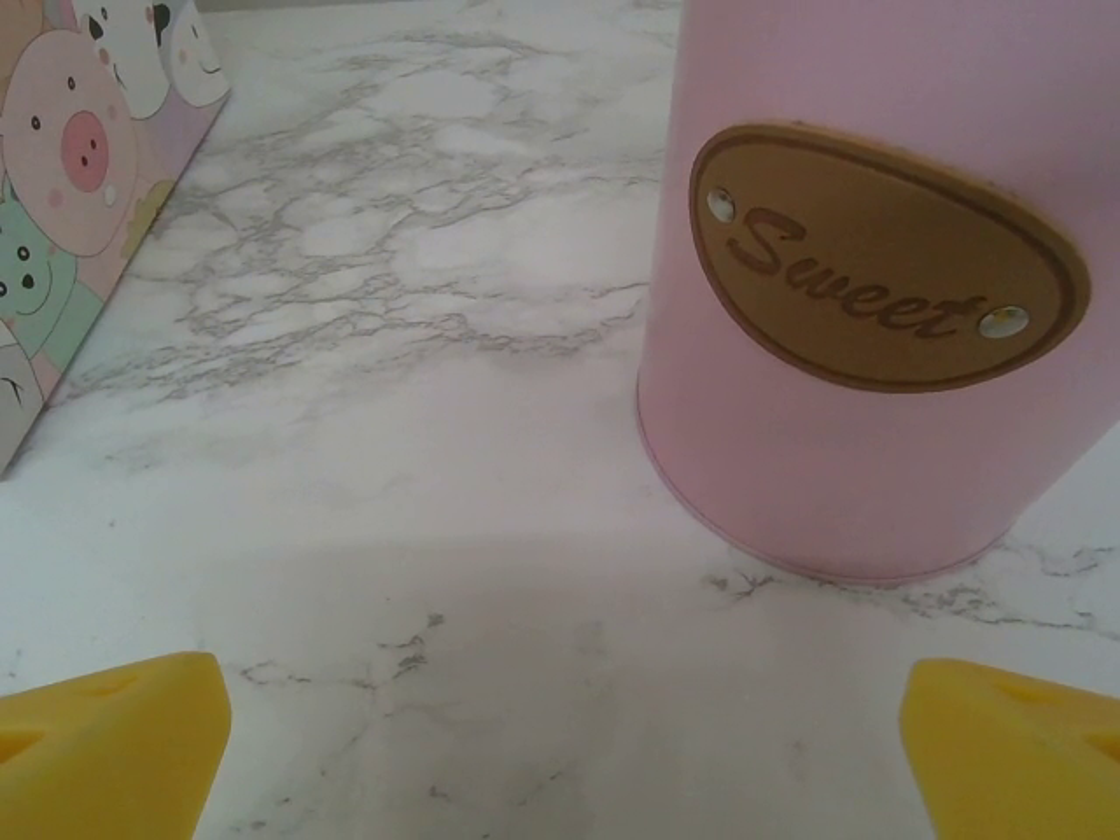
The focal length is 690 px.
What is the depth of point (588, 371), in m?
0.202
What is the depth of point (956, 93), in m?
0.076
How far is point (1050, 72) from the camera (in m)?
0.070
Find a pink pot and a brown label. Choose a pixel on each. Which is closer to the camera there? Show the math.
Pink pot: at (858, 429), depth ≈ 11.7 cm
Brown label: at (872, 266), depth ≈ 9.5 cm
Depths: 9.5 < 11.7
Answer: brown label
